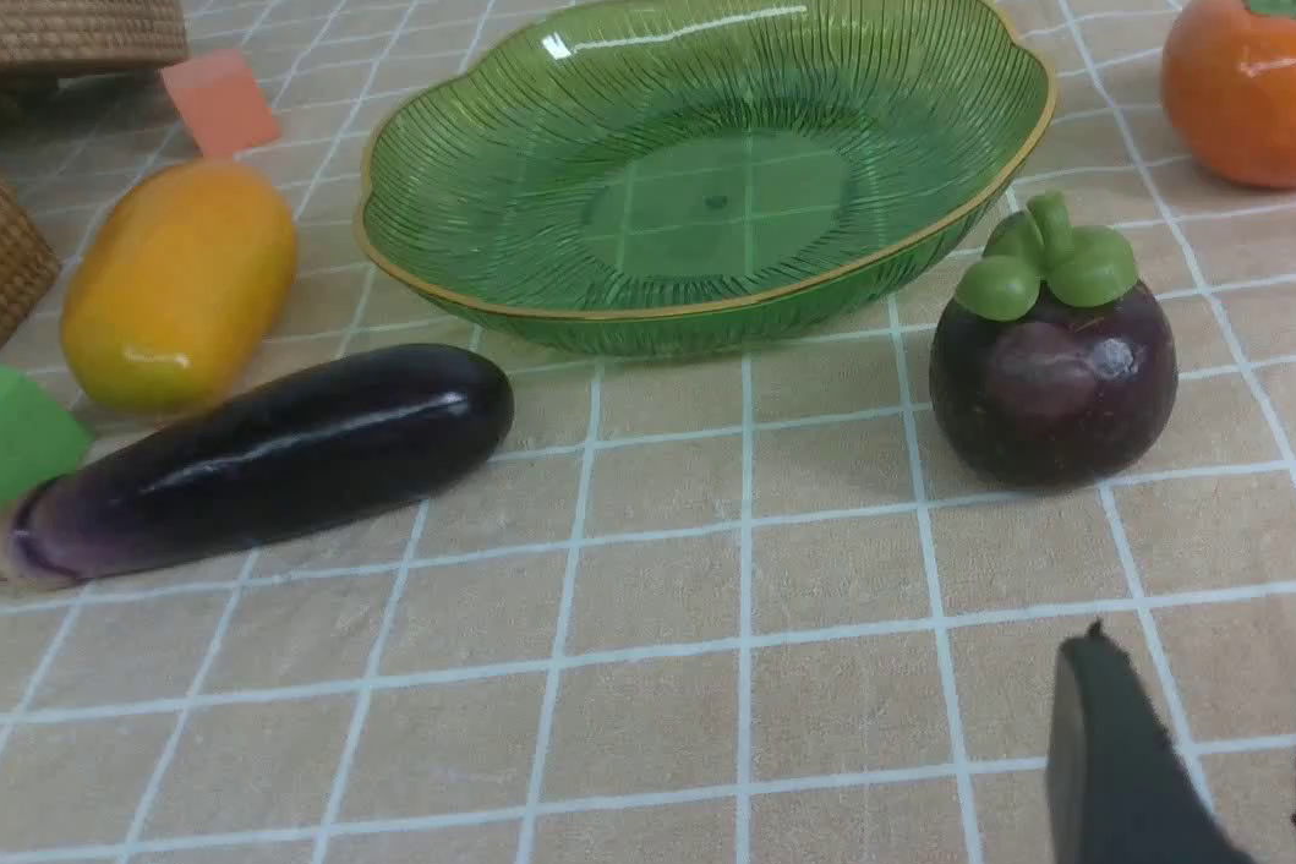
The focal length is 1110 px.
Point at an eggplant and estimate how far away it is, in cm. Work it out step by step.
Position in the image: (355, 435)
Edge pixels: (222, 404), (262, 544)
Size in the image = √((262 - 222)² + (544 - 404)²) = 146 px
True size ≈ 4.1 cm
Depth = focal length × true size / size in the image = 1110 × 4.1 / 146 = 31.2 cm
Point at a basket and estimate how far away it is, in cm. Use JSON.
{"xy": [18, 263], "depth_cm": 43.8}
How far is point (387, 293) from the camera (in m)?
0.416
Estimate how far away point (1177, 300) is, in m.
0.345
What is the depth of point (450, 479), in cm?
32.0
